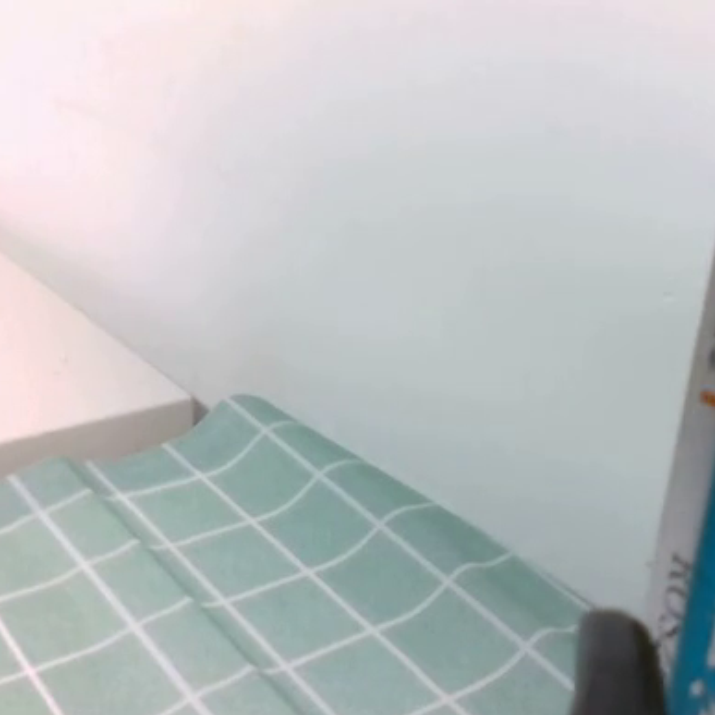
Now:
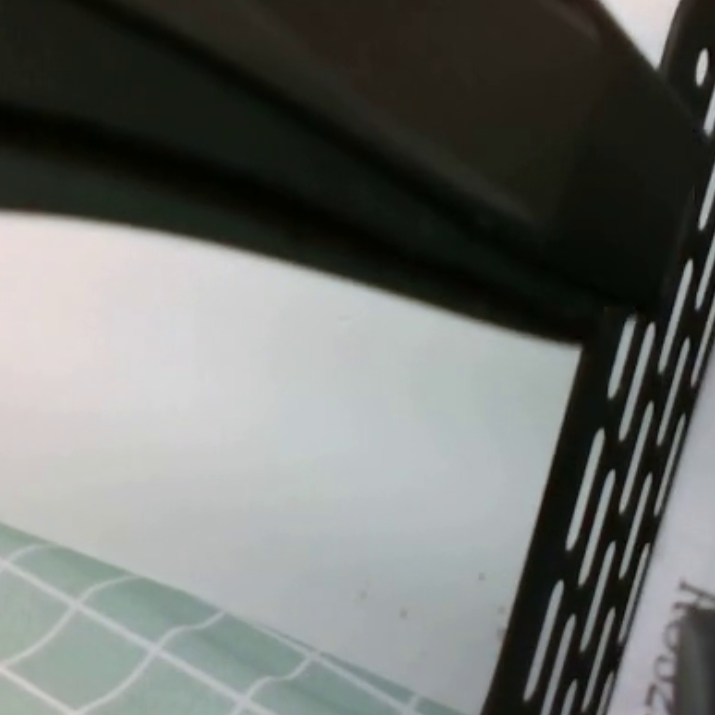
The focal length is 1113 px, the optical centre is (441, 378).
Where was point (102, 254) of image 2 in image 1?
[436, 199]
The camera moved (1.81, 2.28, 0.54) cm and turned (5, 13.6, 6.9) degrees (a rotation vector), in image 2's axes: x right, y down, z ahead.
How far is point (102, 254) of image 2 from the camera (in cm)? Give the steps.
In image 1: (436, 199)
Lens distortion: small
With the camera's turn undone = (436, 199) rotated by (-5, -13.6, -6.9) degrees = (152, 312)
Disparity in y = 312 − 254 = 58 px
Pixels from centre = 312 − 378 = -66 px
Depth = (focal length × move down − pixels from centre × move ahead) ÷ disparity = (1113 × 2.28 − (-66) × 0.54) ÷ 58 = (2537.64 − (-35.64)) ÷ 58 = 2573.28 ÷ 58 = 44.4 cm
